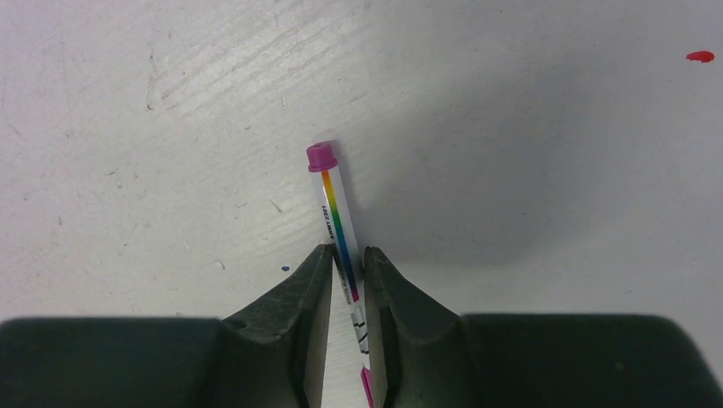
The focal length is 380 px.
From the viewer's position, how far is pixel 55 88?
0.136 m

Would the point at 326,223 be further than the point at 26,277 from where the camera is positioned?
No

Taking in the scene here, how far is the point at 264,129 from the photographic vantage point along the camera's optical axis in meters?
0.136

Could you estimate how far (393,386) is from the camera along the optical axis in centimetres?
7.3

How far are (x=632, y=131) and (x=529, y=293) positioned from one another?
70 millimetres

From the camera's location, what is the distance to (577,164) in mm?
132

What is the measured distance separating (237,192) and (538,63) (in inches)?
4.48

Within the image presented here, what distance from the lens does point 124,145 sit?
14.3 centimetres

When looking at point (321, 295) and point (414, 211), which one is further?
point (414, 211)

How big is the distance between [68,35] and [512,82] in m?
0.151

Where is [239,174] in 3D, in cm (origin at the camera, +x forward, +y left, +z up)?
(14.4, 4.6, 1.1)

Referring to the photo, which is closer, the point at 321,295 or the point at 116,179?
the point at 321,295

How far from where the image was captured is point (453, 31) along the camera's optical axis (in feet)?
0.388

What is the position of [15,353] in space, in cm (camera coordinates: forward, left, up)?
(3.1, 2.9, -1.2)

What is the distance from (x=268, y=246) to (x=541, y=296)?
112mm

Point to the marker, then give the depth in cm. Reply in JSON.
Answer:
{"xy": [335, 206], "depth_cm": 13.8}

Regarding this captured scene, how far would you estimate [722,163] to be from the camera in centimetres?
12.8

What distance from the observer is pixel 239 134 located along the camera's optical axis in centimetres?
13.7
